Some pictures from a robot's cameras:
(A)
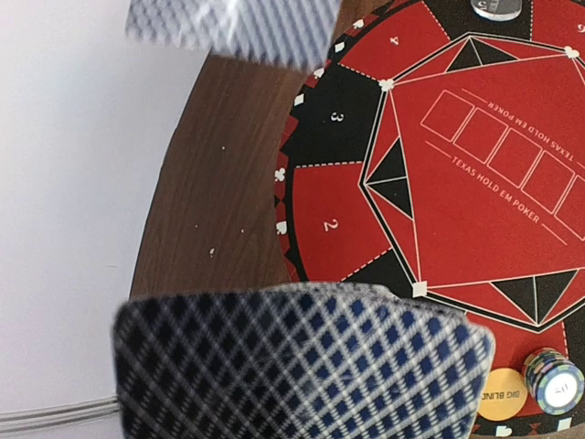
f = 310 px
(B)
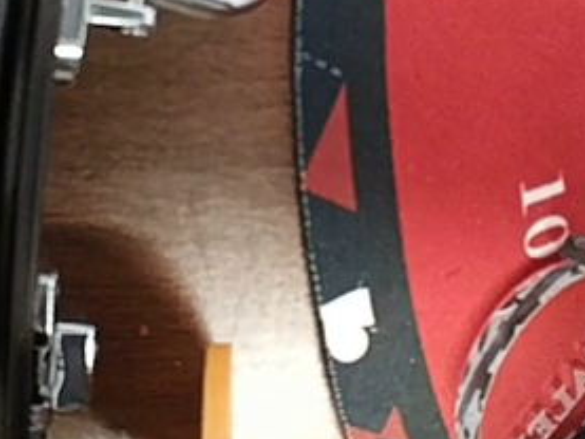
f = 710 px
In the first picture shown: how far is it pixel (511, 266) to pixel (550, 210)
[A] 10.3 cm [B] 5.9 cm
B
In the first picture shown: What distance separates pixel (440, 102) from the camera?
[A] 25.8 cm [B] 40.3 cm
A
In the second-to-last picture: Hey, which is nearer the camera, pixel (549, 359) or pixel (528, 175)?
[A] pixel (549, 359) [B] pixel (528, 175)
A
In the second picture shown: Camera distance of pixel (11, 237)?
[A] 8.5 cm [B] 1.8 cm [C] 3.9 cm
A
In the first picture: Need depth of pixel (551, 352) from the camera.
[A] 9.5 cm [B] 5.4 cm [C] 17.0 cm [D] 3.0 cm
C
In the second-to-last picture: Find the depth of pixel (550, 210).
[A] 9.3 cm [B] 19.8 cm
B
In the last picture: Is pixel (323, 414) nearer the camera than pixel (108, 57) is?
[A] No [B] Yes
A
